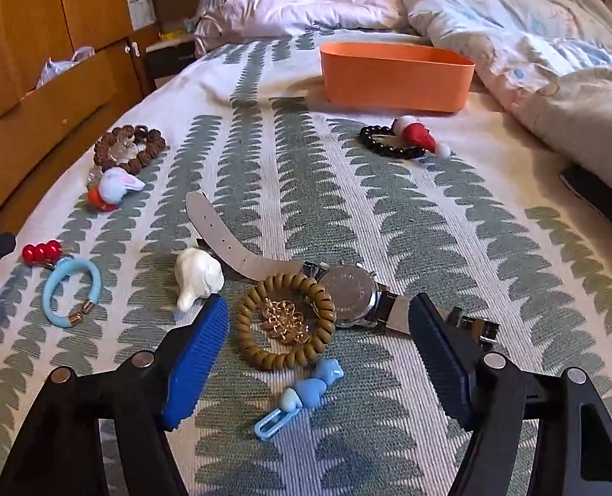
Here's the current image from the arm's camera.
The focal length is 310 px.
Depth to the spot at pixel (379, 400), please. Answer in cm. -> 14.0 cm.
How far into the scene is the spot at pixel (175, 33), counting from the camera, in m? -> 1.344 m.
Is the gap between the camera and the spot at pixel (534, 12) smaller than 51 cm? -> No.
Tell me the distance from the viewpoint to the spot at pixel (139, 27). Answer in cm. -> 126.0 cm.
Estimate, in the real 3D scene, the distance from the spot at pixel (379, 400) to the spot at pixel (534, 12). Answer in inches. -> 53.5 in.
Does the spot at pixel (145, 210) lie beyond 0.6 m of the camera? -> No.
